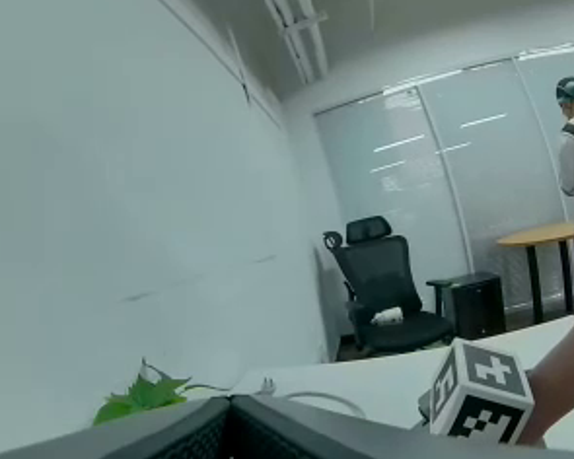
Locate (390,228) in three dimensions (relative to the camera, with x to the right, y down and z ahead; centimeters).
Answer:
(81.4, -1.5, 234.0)

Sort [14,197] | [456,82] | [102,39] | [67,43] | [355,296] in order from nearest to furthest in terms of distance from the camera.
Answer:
[14,197] < [67,43] < [102,39] < [355,296] < [456,82]

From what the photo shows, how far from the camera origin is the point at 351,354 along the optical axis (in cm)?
269.2

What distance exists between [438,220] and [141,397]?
300.6cm

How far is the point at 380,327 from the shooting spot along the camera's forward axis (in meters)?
2.028

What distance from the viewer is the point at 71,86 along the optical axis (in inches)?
18.78

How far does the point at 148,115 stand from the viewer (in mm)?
736

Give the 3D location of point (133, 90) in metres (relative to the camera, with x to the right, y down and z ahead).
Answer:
(-0.397, -0.391, 0.691)

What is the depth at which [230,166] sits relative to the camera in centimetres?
124.2

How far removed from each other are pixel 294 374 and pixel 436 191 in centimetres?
263.4

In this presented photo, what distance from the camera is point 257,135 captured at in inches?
72.88

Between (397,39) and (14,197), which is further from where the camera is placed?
(397,39)

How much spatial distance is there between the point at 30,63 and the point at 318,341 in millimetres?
2131

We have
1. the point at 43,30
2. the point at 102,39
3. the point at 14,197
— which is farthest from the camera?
the point at 102,39

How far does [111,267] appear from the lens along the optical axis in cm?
47.9

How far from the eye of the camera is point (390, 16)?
2758 millimetres

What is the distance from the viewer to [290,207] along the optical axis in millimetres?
2226

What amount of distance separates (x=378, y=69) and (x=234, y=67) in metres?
1.764

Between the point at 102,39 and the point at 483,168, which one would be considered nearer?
the point at 102,39

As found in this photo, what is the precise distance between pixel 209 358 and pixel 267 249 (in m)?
0.769

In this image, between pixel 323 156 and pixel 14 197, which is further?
pixel 323 156

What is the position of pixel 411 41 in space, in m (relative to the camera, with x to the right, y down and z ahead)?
(1.316, -1.893, 2.754)

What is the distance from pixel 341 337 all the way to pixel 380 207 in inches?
53.89
